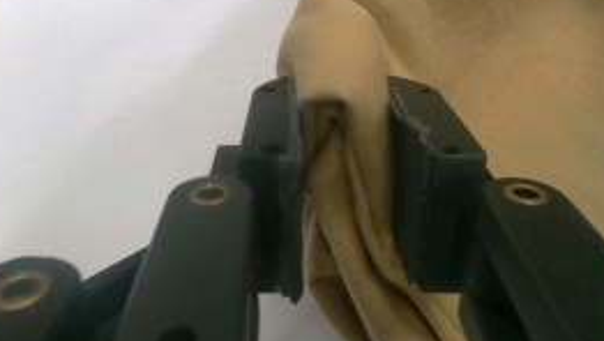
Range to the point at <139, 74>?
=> ~177 millimetres
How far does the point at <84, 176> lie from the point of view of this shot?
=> ~159 millimetres
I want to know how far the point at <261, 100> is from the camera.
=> ~96 millimetres
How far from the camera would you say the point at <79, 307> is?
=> ~61 millimetres
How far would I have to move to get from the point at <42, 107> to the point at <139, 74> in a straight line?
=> ~33 millimetres
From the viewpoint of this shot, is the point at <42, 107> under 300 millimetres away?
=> Yes
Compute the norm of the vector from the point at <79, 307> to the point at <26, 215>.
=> ~108 millimetres
